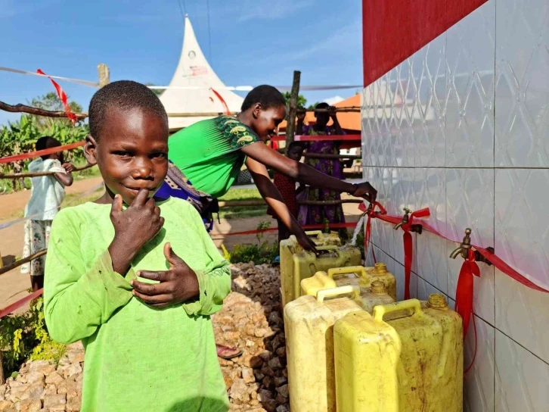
**Question:** Find the real distance, not the image one, between the yellow jerrycan @ <400, 358> and the spot at <54, 351>.
(1) 447 centimetres (2) 157 centimetres (3) 93 centimetres (4) 265 centimetres
**Answer:** 2

**Question:** From the red ribbon @ <410, 248>, how far is the spot at <484, 55>?
(1) 70 centimetres (2) 141 centimetres
**Answer:** 1

**Question:** What depth would a depth sensor at the camera report for the yellow jerrycan @ <400, 358>?
(1) 146 centimetres (2) 76 centimetres
**Answer:** 1

**Question:** From the camera, how far is the green long-sleeve shirt?
(1) 77 centimetres (2) 46 centimetres (3) 127 centimetres
**Answer:** 3

**Question:** Order the red ribbon @ <410, 248> and the spot at <484, 55> by distance to the camera: which is closest?
(1) the spot at <484, 55> (2) the red ribbon @ <410, 248>
**Answer:** 1

**Question:** Which is the far one, the spot at <348, 332> or the spot at <54, 351>?
(1) the spot at <54, 351> (2) the spot at <348, 332>
**Answer:** 1

